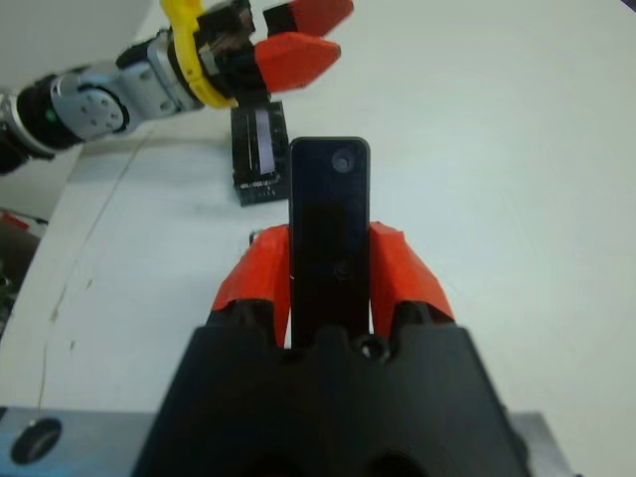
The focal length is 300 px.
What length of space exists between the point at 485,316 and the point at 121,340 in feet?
0.861

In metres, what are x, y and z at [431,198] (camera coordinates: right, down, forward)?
(0.094, -0.054, 0.268)

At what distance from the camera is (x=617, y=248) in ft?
0.779

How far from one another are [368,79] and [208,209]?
25.1 cm

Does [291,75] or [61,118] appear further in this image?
[61,118]

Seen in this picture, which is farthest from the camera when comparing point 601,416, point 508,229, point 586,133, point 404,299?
point 586,133

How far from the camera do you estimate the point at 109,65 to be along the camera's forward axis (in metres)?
0.241

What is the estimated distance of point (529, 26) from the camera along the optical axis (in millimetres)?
420

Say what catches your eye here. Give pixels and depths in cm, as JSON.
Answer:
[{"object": "table", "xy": [497, 149], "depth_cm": 29.6}]

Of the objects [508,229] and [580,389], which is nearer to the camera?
[580,389]

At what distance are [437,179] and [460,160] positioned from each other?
3.6cm

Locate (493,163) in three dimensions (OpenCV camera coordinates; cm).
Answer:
(16.1, -9.1, 28.7)

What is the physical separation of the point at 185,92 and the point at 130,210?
11.6 cm

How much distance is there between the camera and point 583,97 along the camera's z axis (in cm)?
33.6

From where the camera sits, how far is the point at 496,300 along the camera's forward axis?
0.219 m

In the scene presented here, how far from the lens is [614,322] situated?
20.8 cm

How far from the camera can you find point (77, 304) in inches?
8.95

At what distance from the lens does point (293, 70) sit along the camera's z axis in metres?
0.200
